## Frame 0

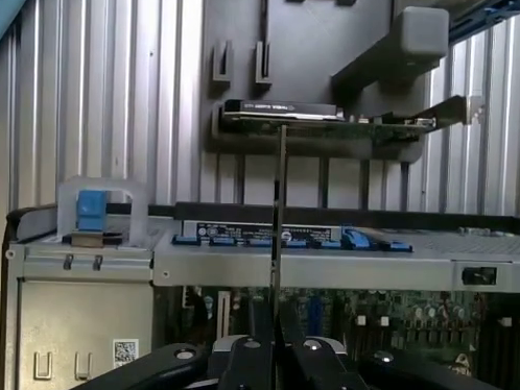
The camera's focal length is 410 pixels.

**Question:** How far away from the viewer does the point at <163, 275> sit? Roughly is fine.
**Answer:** around 0.20 m

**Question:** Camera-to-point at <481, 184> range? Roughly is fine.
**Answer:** around 0.41 m

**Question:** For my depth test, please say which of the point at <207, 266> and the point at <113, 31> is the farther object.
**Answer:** the point at <113, 31>

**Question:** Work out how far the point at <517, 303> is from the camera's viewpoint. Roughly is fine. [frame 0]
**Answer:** around 0.39 m

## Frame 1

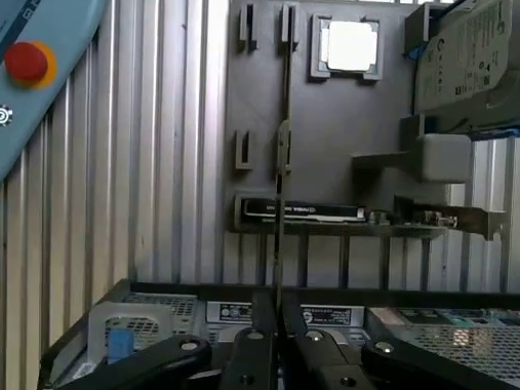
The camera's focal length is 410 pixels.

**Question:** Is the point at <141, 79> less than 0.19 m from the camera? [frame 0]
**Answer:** nope

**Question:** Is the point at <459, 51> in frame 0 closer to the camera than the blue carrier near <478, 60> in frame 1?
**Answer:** nope

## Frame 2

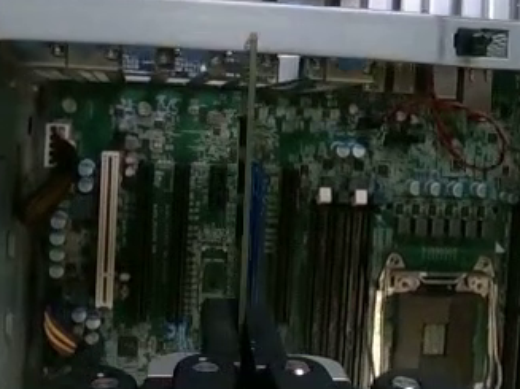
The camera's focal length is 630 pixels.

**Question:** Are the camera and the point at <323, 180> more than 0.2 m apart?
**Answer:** yep

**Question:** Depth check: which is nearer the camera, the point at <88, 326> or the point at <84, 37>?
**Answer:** the point at <84, 37>

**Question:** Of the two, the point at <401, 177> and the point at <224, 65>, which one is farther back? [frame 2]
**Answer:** the point at <401, 177>

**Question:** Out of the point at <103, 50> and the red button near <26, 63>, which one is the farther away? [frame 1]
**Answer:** the point at <103, 50>

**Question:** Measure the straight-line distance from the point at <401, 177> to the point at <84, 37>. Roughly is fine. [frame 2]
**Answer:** around 0.24 m

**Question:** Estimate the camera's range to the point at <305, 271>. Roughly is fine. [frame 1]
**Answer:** around 0.39 m

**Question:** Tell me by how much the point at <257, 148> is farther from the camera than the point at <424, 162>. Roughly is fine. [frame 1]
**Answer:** around 0.13 m

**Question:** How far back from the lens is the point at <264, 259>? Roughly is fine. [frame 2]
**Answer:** around 0.37 m

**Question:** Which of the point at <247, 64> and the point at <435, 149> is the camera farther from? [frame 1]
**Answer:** the point at <247, 64>

